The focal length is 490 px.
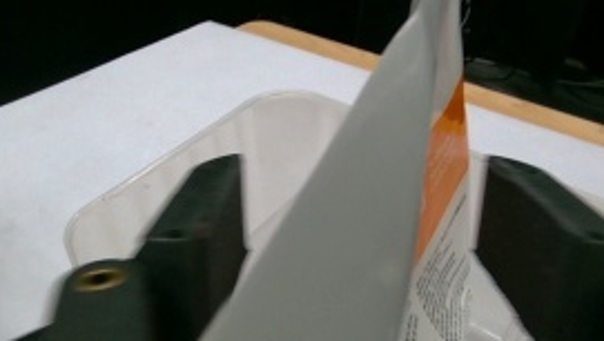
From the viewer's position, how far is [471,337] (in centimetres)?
23.0

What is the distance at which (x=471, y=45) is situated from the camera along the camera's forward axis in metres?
1.890

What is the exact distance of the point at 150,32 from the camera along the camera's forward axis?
124.5 cm

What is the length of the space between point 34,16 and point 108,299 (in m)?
1.109

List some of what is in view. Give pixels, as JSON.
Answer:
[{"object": "white packet", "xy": [406, 275]}]

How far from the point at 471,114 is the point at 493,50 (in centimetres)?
166.5

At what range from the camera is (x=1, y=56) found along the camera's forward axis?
96.3 cm

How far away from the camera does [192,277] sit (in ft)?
0.231

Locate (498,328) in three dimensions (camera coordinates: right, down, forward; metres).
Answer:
(0.095, 0.076, 0.229)

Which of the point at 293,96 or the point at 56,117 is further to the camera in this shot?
the point at 56,117

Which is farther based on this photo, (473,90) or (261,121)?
(473,90)

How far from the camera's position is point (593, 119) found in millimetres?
1591

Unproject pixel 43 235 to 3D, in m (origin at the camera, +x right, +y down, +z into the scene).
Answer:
(-0.153, 0.038, 0.292)

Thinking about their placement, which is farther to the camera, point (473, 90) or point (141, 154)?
point (473, 90)

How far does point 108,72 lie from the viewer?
0.452 m

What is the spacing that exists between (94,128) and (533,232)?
36.2cm

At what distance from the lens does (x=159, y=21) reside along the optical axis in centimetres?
125.9

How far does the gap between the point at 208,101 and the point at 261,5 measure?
112.6cm
